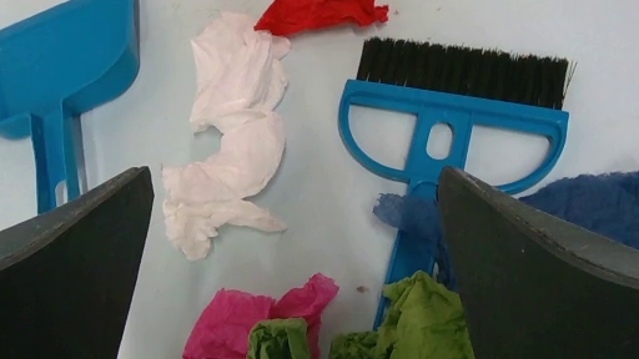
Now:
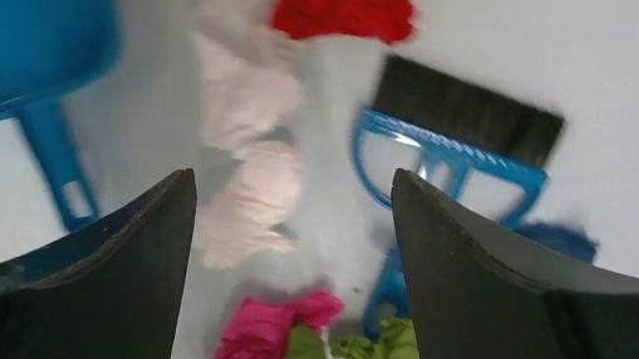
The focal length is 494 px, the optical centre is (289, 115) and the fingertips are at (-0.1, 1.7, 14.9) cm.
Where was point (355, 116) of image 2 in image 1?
[341, 91]
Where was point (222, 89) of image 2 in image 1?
[212, 83]
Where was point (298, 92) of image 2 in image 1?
[283, 78]
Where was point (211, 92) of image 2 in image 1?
[202, 87]
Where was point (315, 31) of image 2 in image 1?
[294, 30]
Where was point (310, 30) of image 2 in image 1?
[289, 30]
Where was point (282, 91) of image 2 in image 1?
[265, 72]
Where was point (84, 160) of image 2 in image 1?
[85, 166]
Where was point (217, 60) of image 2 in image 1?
[210, 64]
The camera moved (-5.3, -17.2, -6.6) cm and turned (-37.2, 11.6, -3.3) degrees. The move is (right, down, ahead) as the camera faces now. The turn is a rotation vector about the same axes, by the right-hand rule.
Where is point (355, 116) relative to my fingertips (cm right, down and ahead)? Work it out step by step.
In image 1: (341, 91)
Lens distortion: small
Without the rotation = (341, 91) rotated by (37.2, -11.6, 3.3) degrees = (250, -299)
Disparity in y = -299 - 116 = -415 px
Pixels from centre = -299 - 115 = -414 px
Depth = (focal length · move down - pixels from centre · move ahead) / disparity = (494 · (-17.2) - (-414) · (-6.6)) / (-415) = (-8496.8 - 2732.4) / (-415) = -11229.2 / (-415) = 27.1 cm
Right of the camera = (x - centre x) · depth / focal length = (355 - 289) · 27.1 / 494 = 3.6 cm
Down from the camera = (y - centre y) · depth / focal length = (116 - 115) · 27.1 / 494 = 0.1 cm
Offset = (right, down, depth) - fingertips = (3.6, 0.1, 27.1) - (-0.1, 1.7, 14.9) = (3.7, -1.6, 12.2) cm
Between the fingers? no
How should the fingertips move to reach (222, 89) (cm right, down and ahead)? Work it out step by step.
In image 1: (212, 83)
Lens distortion: small
Without the rotation = (212, 83) rotated by (37.2, -11.6, 3.3) degrees = (70, -343)
Disparity in y = -343 - 89 = -432 px
Pixels from centre = -343 - 115 = -458 px
Depth = (focal length · move down - pixels from centre · move ahead) / disparity = (494 · (-17.2) - (-458) · (-6.6)) / (-432) = (-8496.8 - 3022.8) / (-432) = -11519.6 / (-432) = 26.7 cm
Right of the camera = (x - centre x) · depth / focal length = (222 - 289) · 26.7 / 494 = -3.6 cm
Down from the camera = (y - centre y) · depth / focal length = (89 - 115) · 26.7 / 494 = -1.4 cm
Offset = (right, down, depth) - fingertips = (-3.6, -1.4, 26.7) - (-0.1, 1.7, 14.9) = (-3.5, -3.1, 11.8) cm
Between the fingers? no
